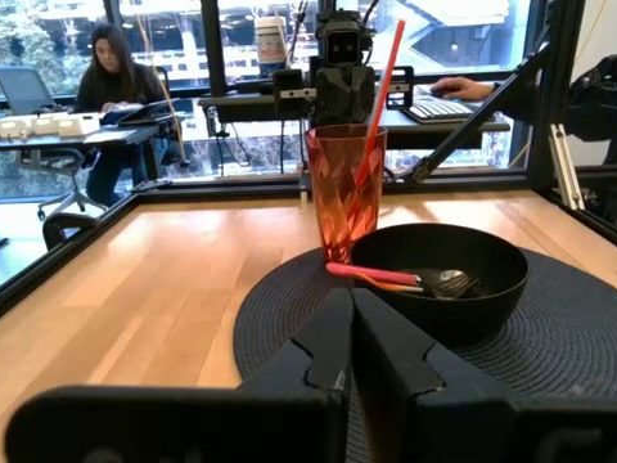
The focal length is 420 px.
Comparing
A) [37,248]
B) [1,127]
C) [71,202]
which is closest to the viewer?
[1,127]

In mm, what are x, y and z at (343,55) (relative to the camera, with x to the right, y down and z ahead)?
(47, -236, 560)

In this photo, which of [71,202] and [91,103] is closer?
[91,103]

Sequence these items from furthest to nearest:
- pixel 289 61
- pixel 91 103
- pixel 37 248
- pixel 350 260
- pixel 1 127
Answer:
pixel 37 248 > pixel 91 103 > pixel 1 127 > pixel 289 61 > pixel 350 260

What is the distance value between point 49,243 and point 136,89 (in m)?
2.222

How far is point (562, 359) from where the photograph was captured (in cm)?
33.6

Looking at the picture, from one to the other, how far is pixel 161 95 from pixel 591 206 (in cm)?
260.3

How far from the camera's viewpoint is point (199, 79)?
329.4 centimetres

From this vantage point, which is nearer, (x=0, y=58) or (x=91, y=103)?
(x=91, y=103)

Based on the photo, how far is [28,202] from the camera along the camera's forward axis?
140.36 inches

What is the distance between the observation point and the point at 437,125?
3.393 ft

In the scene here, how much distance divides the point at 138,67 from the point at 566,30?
8.281 feet

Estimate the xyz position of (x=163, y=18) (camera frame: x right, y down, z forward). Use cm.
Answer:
(-109.9, -161.6, 314.7)

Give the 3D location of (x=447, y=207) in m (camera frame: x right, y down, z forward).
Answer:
(0.232, -0.040, 0.693)

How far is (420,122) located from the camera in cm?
105.8

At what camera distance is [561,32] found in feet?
2.169

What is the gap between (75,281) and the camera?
0.514 metres

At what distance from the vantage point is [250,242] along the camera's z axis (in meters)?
0.597

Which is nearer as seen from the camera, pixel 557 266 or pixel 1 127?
pixel 557 266

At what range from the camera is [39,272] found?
515 millimetres

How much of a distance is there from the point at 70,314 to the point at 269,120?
2.727 feet

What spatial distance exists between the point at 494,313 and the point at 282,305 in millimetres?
204

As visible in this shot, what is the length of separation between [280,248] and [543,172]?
506 mm
